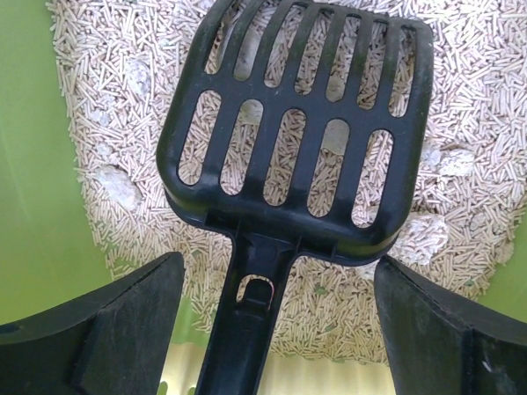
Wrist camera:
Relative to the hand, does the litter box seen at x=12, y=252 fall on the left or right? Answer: Left
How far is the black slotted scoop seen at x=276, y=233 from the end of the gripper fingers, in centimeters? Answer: Roughly 2.2 cm
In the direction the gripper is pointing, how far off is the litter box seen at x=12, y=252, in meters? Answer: Roughly 0.013 m
